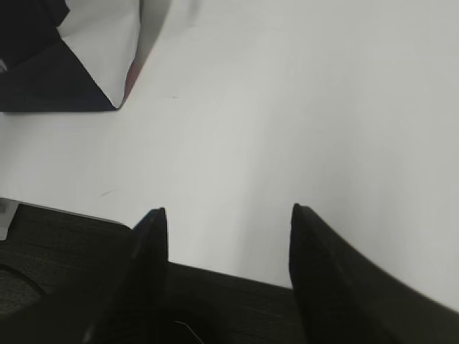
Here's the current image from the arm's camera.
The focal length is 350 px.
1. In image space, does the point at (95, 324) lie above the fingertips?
no
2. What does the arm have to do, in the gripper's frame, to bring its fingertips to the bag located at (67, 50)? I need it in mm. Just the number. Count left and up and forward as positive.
138, 30, 233
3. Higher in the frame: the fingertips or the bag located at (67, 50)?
the bag located at (67, 50)
